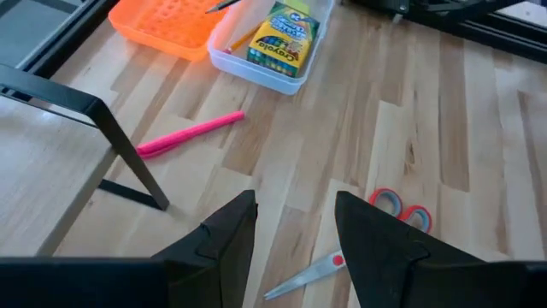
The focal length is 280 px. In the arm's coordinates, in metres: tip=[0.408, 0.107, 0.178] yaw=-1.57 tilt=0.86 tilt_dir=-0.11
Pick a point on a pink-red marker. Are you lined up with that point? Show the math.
Pink-red marker: at (190, 135)
Where the gripper would land if it went straight down: (263, 268)
Gap right in the picture ≈ -0.090 m
Gap up in the picture ≈ 0.145 m
Picture right, in the arm's axes = (cos(yaw), sin(yaw)) = (cos(-1.57), sin(-1.57)) = (0.001, -1.000)
Picture up, in the arm's axes = (-sin(yaw), cos(yaw)) = (1.000, 0.001)
Move = gap right × picture right + gap up × picture up = -0.090 × (0.001, -1.000) + 0.145 × (1.000, 0.001) = (0.145, 0.090) m
New position = tip + move = (0.408, 0.107) + (0.145, 0.090) = (0.553, 0.197) m
Distance to move = √(0.145² + 0.090²) = 0.171 m
Lined up (within 0.02 m)? 0.171 ≥ 0.02, so no
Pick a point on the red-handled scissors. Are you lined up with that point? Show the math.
Red-handled scissors: at (321, 269)
Where the gripper would land if it went straight down: (263, 268)
Gap right in the picture ≈ 0.060 m
Gap up in the picture ≈ 0.000 m
Picture right, in the arm's axes = (cos(yaw), sin(yaw)) = (cos(-1.57), sin(-1.57)) = (0.001, -1.000)
Picture up, in the arm's axes = (-sin(yaw), cos(yaw)) = (1.000, 0.001)
Move = gap right × picture right + gap up × picture up = 0.060 × (0.001, -1.000) + 0.000 × (1.000, 0.001) = (0.000, -0.060) m
New position = tip + move = (0.408, 0.107) + (0.000, -0.060) = (0.408, 0.047) m
Distance to move = √(0.000² + (-0.060)²) = 0.060 m
Lined up (within 0.02 m)? 0.060 ≥ 0.02, so no
